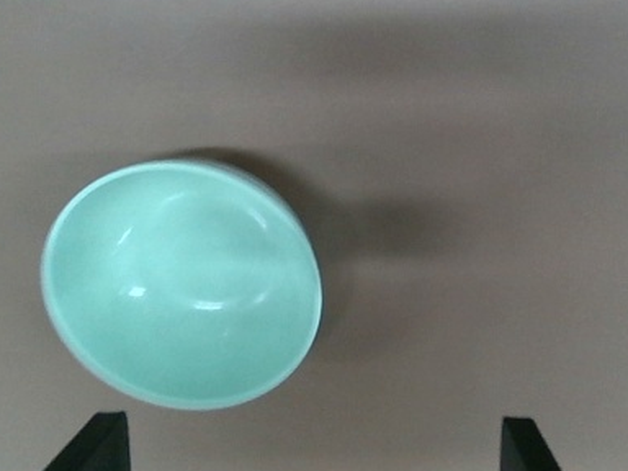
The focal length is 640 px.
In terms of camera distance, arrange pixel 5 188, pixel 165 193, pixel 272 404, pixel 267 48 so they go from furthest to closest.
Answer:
pixel 272 404 → pixel 5 188 → pixel 165 193 → pixel 267 48

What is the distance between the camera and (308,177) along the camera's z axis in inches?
13.32

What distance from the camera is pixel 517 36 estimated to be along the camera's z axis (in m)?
0.30

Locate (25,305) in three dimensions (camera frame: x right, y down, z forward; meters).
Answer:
(-0.169, 0.040, 0.387)

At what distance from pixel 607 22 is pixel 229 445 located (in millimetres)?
333

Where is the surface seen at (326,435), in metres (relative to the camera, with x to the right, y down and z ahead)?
(0.008, 0.127, 0.409)

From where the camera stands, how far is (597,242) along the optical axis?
339mm

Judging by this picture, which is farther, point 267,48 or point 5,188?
point 5,188

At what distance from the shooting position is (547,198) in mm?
331

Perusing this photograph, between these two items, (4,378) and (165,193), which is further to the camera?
(4,378)

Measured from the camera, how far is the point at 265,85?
1.049 feet

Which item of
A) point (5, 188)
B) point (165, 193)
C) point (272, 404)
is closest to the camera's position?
point (165, 193)

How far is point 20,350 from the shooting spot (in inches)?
15.75

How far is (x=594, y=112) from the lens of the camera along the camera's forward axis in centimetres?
31.0

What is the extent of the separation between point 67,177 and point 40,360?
12.4 centimetres

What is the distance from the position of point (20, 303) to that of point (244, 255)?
0.461ft

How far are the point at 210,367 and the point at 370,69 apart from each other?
0.18 meters

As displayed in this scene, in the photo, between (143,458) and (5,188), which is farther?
(143,458)

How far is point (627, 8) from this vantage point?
28.8cm

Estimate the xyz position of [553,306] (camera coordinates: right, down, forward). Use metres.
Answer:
(0.138, 0.041, 0.357)

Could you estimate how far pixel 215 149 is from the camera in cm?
33.7

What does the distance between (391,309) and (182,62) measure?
177 mm

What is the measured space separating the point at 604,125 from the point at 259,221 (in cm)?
18.7
